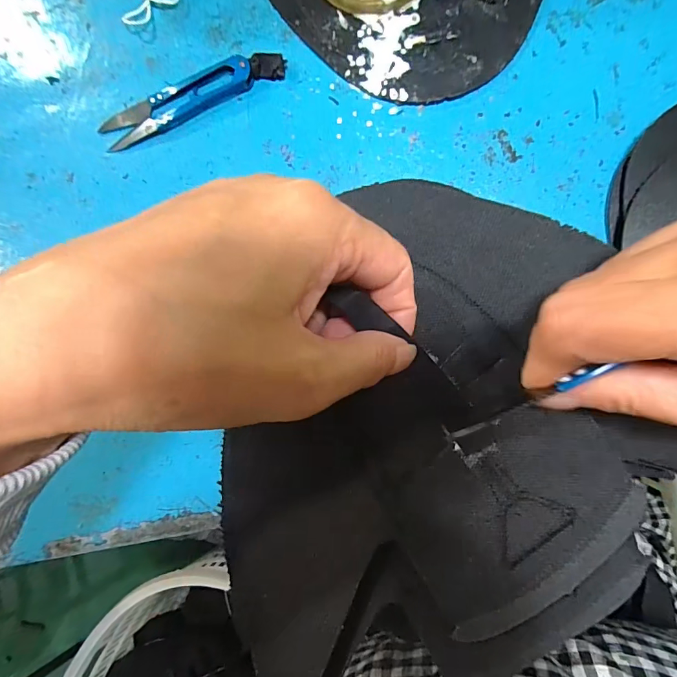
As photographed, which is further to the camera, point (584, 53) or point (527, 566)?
point (584, 53)

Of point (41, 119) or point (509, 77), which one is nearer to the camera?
point (509, 77)

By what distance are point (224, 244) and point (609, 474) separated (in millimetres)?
158

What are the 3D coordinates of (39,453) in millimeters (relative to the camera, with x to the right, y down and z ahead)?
(-83, 33, 111)

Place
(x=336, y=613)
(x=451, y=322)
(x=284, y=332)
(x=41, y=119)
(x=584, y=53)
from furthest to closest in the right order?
(x=41, y=119) → (x=584, y=53) → (x=451, y=322) → (x=336, y=613) → (x=284, y=332)

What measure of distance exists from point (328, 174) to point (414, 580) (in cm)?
23.7

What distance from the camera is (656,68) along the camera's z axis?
0.247m

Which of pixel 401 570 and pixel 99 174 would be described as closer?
pixel 401 570

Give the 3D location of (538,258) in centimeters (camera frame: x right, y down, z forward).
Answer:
(8.0, -3.1, 15.4)

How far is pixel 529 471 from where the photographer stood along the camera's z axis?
0.143 metres

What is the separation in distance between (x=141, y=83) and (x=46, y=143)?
0.249ft

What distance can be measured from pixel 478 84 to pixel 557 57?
0.173 ft

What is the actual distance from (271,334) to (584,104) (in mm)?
273

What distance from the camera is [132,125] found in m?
0.276

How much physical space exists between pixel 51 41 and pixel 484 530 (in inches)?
15.35

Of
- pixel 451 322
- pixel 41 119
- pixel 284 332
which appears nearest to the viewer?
pixel 284 332

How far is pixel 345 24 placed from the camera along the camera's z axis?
0.262 m

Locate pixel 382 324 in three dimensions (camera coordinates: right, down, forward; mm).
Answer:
(17, -5, 147)

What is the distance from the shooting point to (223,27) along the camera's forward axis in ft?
0.894

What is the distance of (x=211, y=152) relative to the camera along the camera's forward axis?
0.891 feet

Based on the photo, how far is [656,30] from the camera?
0.247 m

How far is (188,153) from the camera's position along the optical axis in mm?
273

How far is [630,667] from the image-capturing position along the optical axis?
14.7cm
